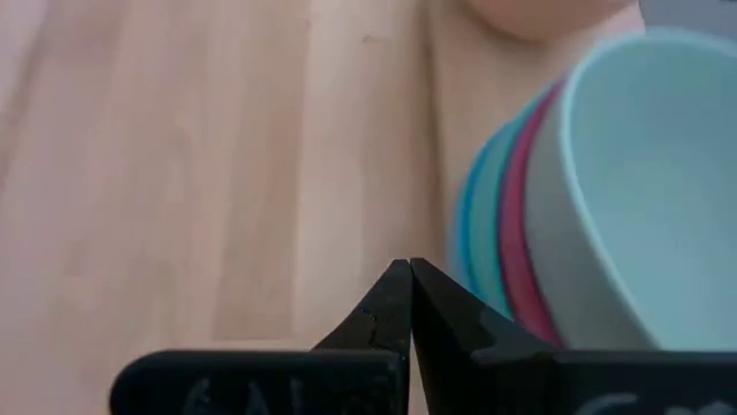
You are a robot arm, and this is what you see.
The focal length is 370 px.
What depth would a depth sensor at the camera report for the point at (260,181)?
A) 0.55m B) 0.26m
-> B
Tell me the distance between the camera and the point at (390,43).
A) 0.32m B) 0.21m C) 0.13m D) 0.08m
-> A
What's the camera's distance to the point at (332,193)?
A) 0.47m B) 0.27m
-> B
What is the Euclidean distance between the point at (241,105) and the point at (228,44)?
A) 0.10m B) 0.06m
-> B
